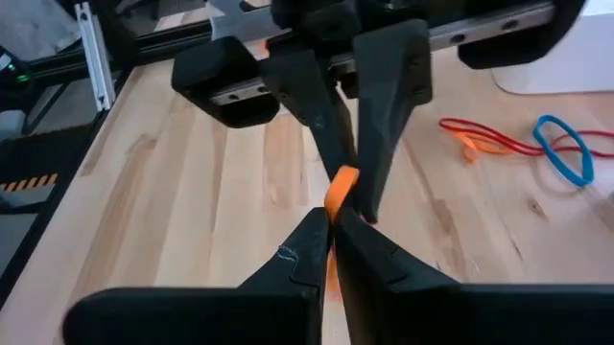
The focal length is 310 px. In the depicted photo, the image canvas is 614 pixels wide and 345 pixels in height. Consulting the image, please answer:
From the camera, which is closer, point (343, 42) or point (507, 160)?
point (343, 42)

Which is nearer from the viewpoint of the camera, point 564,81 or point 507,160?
point 507,160

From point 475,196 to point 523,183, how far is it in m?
0.040

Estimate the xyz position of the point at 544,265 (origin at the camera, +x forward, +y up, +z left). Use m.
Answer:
(0.207, -0.064, -0.160)

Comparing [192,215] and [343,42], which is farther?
[192,215]

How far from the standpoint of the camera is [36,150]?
1.871 m

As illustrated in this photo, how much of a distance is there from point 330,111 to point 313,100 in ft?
0.033

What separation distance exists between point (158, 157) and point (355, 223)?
325 millimetres

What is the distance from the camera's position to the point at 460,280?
8.34 inches

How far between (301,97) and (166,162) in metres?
0.258

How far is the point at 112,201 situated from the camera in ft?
1.065

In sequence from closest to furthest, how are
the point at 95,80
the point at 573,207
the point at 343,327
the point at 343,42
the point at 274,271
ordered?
the point at 274,271 < the point at 343,42 < the point at 343,327 < the point at 573,207 < the point at 95,80

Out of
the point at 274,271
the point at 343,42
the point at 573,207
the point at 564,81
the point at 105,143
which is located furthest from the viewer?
the point at 105,143

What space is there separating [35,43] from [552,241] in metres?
3.434

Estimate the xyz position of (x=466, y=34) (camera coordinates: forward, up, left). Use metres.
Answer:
(0.135, 0.059, -0.070)

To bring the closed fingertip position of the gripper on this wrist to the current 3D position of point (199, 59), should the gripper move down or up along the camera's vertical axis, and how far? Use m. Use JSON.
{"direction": "up", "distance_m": 0.075}

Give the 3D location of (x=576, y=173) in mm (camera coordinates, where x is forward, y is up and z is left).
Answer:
(245, -3, -214)

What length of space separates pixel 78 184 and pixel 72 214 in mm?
44

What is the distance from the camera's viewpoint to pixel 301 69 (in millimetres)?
138

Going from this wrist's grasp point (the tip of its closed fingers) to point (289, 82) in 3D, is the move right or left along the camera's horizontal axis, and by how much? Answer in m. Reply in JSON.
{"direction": "left", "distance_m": 0.018}

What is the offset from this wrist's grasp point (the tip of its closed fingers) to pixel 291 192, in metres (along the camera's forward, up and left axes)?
(0.180, -0.002, 0.024)

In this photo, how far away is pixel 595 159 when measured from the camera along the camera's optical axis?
0.821 feet

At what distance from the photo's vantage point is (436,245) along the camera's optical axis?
230 mm

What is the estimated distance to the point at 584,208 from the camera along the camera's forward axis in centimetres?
22.7

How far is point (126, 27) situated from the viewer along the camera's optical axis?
0.496 m

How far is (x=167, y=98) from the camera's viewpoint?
17.21 inches

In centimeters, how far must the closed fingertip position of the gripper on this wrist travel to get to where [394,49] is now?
7.2
